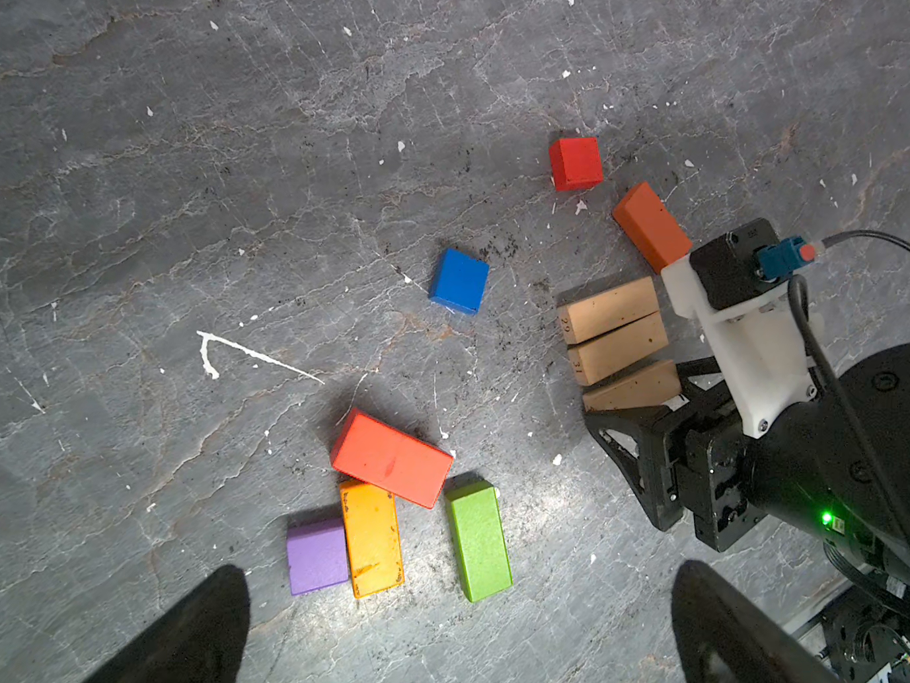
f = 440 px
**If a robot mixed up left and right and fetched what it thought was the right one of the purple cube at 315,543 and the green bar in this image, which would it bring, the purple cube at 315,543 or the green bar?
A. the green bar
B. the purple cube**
B

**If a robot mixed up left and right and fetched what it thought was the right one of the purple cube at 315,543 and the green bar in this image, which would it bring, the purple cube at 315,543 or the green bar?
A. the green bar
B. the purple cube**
B

